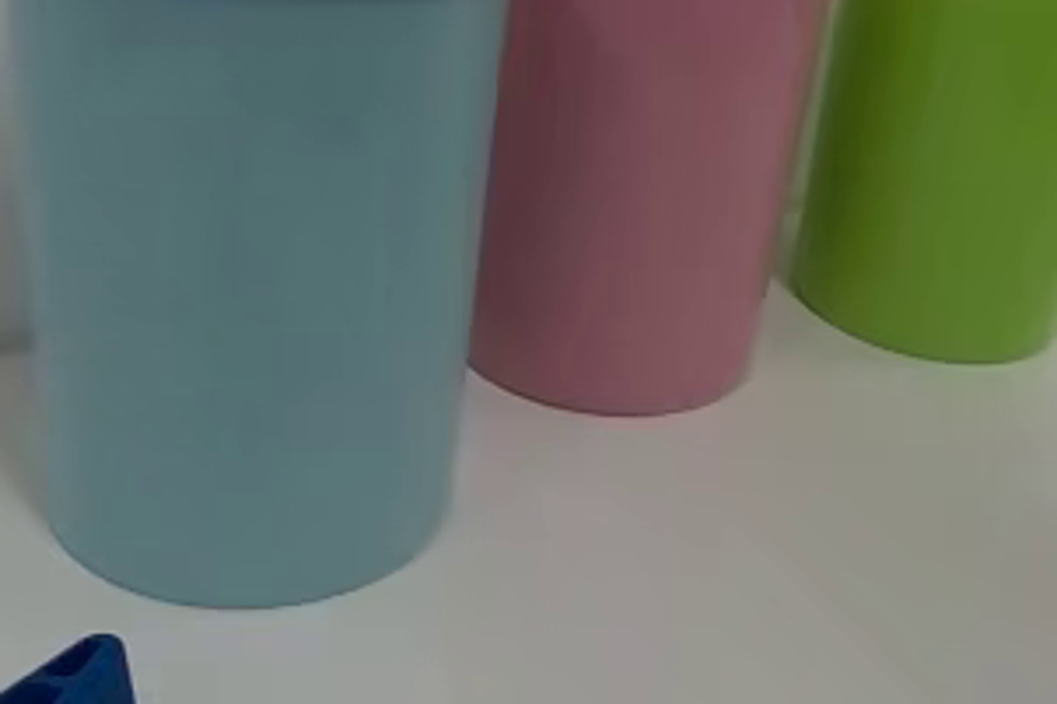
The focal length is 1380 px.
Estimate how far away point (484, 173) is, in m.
0.468
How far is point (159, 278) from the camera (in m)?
0.410
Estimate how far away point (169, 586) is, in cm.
46.2
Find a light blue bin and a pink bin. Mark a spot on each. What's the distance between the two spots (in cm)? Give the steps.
Light blue bin: pixel (253, 173), depth ≈ 39.6 cm
Pink bin: pixel (656, 71), depth ≈ 54.3 cm
Gap in the image plane ≈ 12.6 cm
Depth gap = 54.3 - 39.6 = 14.7 cm
Straight-line distance = √(gap in the image plane² + depth gap²) = √(12.6² + 14.7²) = 19.4 cm
